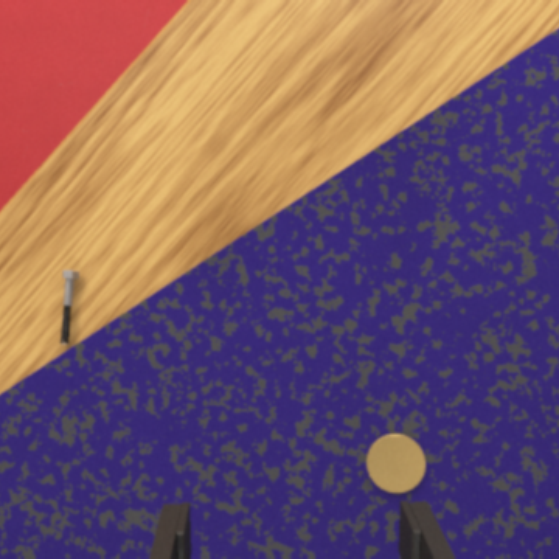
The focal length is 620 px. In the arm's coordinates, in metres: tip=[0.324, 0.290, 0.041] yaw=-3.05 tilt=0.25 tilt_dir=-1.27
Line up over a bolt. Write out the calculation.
Bolt: pixel (67, 303)
Where the gripper would land: (293, 460)
Gap right in the picture: about -0.091 m
Gap up in the picture: about 0.064 m
Picture right, in the arm's axes = (cos(yaw), sin(yaw)) = (cos(-3.05), sin(-3.05)) = (-0.996, -0.091)
Picture up, in the arm's axes = (-sin(yaw), cos(yaw)) = (0.091, -0.996)
Move = gap right * picture right + gap up * picture up = -0.091 * (-0.996, -0.091) + 0.064 * (0.091, -0.996) = (0.096, -0.055) m
New position = tip + move = (0.324, 0.290) + (0.096, -0.055) = (0.420, 0.235) m
Distance to move = sqrt(0.096^2 + (-0.055)^2) = 0.111 m
Lined up to begin with (within 0.02 m)? 0.111 >= 0.02, so no
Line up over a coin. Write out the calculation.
Coin: pixel (396, 463)
Where the gripper would land: (293, 460)
Gap right in the picture: about 0.040 m
Gap up in the picture: about -0.001 m
Picture right, in the arm's axes = (cos(yaw), sin(yaw)) = (cos(-3.05), sin(-3.05)) = (-0.996, -0.091)
Picture up, in the arm's axes = (-sin(yaw), cos(yaw)) = (0.091, -0.996)
Move = gap right * picture right + gap up * picture up = 0.040 * (-0.996, -0.091) + (-0.001) * (0.091, -0.996) = (-0.040, -0.003) m
New position = tip + move = (0.324, 0.290) + (-0.040, -0.003) = (0.284, 0.287) m
Distance to move = sqrt((-0.040)^2 + (-0.003)^2) = 0.040 m
Lined up to begin with (within 0.02 m)? 0.040 >= 0.02, so no
